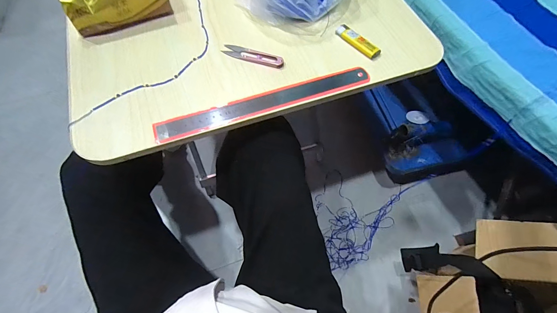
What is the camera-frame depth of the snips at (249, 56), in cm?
44.4
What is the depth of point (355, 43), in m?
0.45
